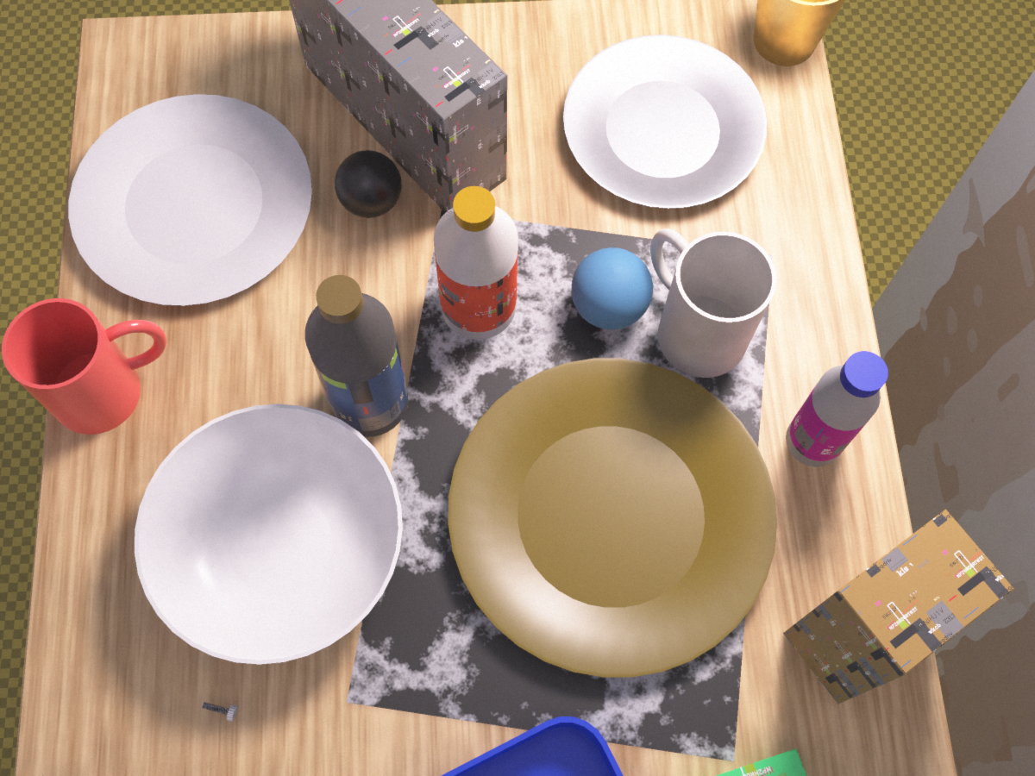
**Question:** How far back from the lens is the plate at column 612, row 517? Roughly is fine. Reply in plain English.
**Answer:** The plate at column 612, row 517 appears at a camera distance of 94 cm.

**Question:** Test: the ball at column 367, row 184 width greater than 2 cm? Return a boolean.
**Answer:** True

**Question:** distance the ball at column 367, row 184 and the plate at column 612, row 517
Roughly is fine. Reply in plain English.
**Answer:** As the crow flies, the ball at column 367, row 184 to the plate at column 612, row 517 is 34 cm.

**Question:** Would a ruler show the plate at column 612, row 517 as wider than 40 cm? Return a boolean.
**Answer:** False

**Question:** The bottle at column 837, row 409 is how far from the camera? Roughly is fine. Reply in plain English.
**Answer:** Measured from the camera, the bottle at column 837, row 409 is 86 cm away.

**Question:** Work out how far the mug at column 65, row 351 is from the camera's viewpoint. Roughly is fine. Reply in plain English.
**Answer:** In camera coordinates, the mug at column 65, row 351 has a depth of 96 cm.

